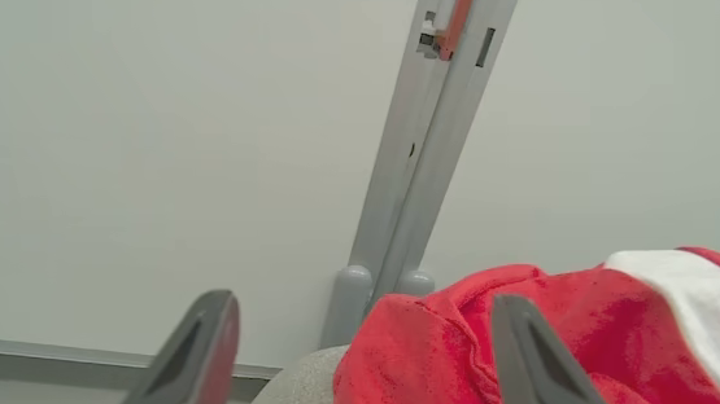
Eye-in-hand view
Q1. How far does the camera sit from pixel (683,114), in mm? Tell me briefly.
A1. The z-distance from the camera to pixel (683,114) is 639 mm.

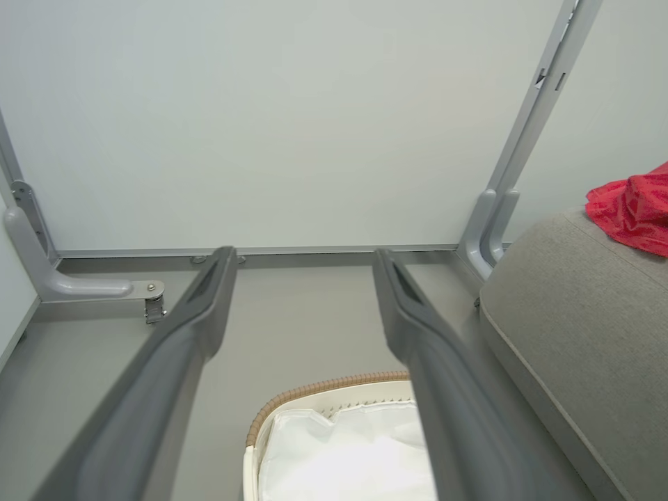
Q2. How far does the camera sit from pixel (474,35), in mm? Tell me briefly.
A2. The z-distance from the camera to pixel (474,35) is 603 mm.

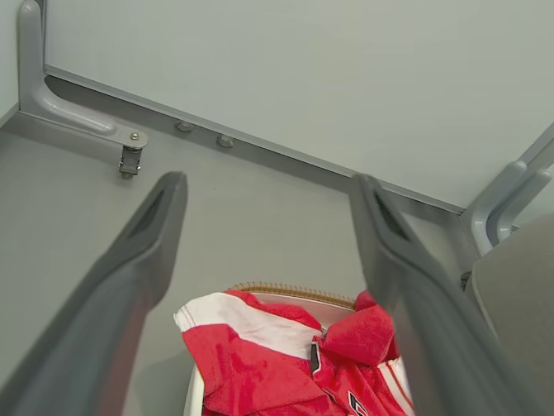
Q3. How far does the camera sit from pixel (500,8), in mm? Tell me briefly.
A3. The z-distance from the camera to pixel (500,8) is 627 mm.

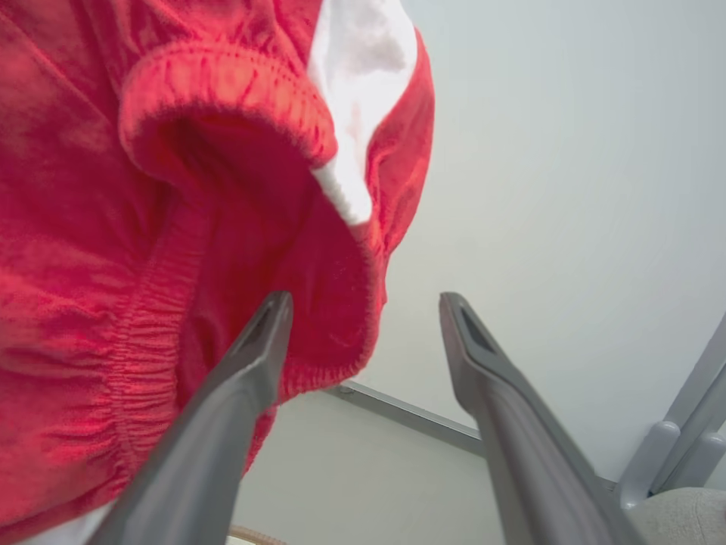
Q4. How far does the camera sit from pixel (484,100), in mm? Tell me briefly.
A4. The z-distance from the camera to pixel (484,100) is 538 mm.

